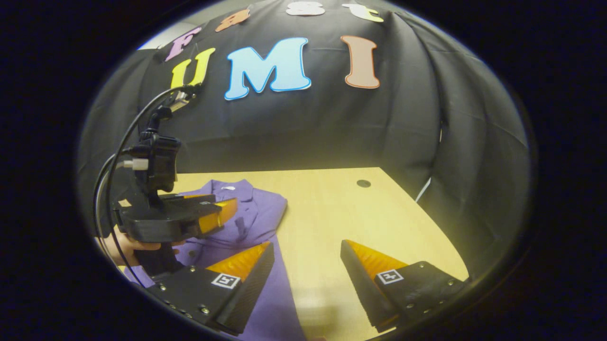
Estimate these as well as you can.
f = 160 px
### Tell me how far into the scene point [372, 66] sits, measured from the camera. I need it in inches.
about 16.1 inches

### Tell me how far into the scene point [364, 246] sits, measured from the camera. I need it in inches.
about 4.7 inches

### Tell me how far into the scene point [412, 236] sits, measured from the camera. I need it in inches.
about 10.6 inches

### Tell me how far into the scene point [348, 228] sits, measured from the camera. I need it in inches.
about 13.0 inches

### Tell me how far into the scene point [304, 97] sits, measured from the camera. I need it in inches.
about 19.4 inches

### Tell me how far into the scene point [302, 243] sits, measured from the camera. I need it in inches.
about 11.8 inches

